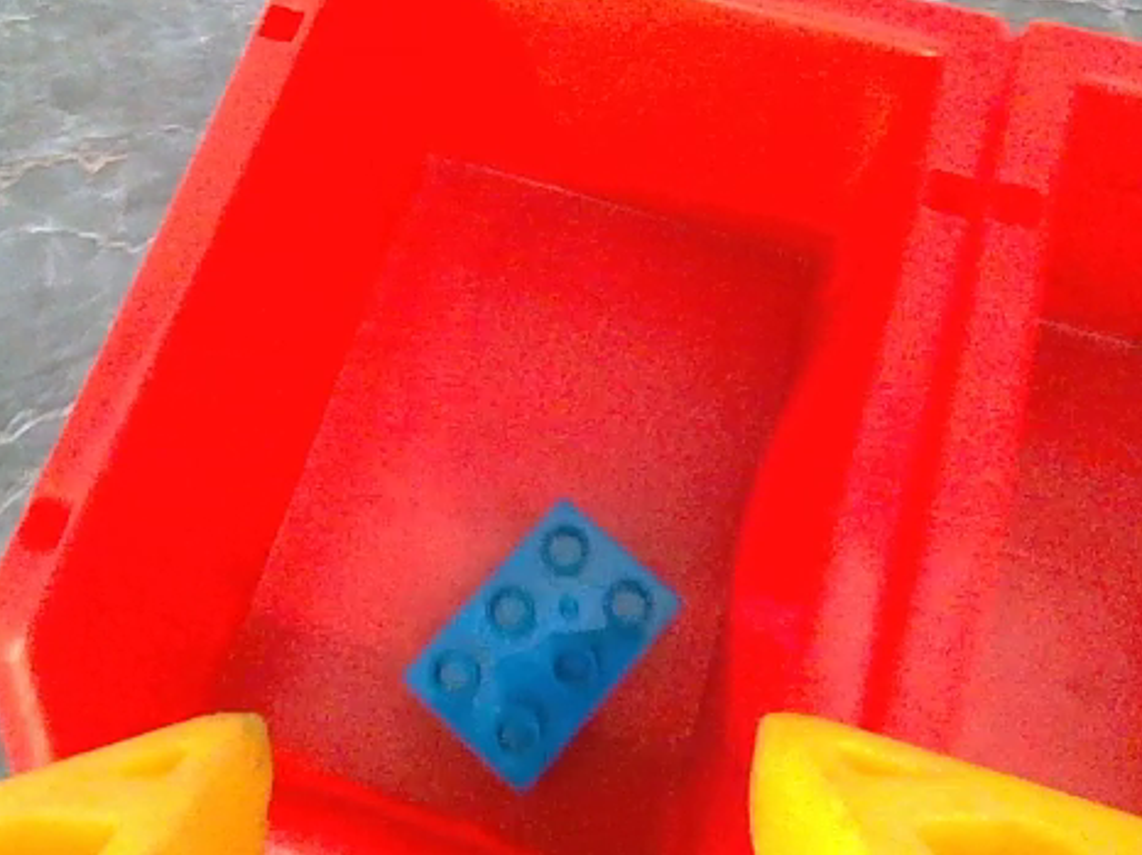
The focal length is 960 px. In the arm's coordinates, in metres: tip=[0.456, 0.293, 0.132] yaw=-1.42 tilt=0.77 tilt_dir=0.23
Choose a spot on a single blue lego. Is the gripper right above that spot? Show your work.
Single blue lego: at (547, 643)
Spot straight below the gripper: (550, 739)
Gap right in the picture ≈ 0.000 m
Gap up in the picture ≈ 0.018 m
Picture right, in the arm's axes = (cos(yaw), sin(yaw)) = (cos(-1.42), sin(-1.42)) = (0.150, -0.989)
Picture up, in the arm's axes = (-sin(yaw), cos(yaw)) = (0.989, 0.150)
Move = gap right × picture right + gap up × picture up = 0.000 × (0.150, -0.989) + 0.018 × (0.989, 0.150) = (0.018, 0.003) m
Goal = tip + move = (0.456, 0.293) + (0.018, 0.003) = (0.474, 0.296) m
Distance to move = √(0.018² + 0.003²) = 0.018 m
Lined up (within 0.02 m)? 0.018 < 0.02, so yes
